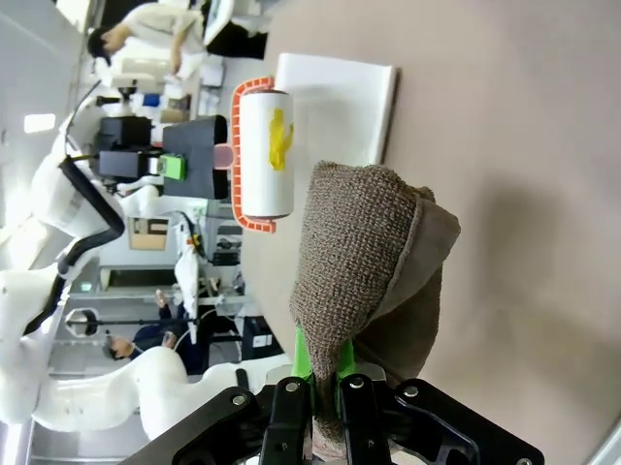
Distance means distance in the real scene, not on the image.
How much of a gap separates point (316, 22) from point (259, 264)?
0.451m

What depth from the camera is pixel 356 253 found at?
0.381 ft

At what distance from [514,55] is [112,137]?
0.447 m

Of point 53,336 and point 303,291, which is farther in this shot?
point 53,336

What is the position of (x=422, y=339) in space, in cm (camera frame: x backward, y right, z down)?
(-15.4, 5.2, 4.6)

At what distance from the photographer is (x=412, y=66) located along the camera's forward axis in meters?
0.291

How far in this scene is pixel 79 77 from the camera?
143.92 inches

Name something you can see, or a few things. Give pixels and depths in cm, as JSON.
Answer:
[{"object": "brown cloth", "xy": [360, 280], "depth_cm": 11.5}]

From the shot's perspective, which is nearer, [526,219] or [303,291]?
[303,291]

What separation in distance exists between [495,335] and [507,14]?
23.3cm

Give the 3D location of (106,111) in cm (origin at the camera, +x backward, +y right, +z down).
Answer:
(-40.4, -27.7, -17.3)

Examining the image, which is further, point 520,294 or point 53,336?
point 53,336

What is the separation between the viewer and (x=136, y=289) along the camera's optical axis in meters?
4.397

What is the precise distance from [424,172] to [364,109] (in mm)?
87

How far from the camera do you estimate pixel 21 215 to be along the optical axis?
8.935 ft

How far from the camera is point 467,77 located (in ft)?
0.776

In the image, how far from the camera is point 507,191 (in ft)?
0.695

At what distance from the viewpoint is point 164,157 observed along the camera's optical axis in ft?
1.179
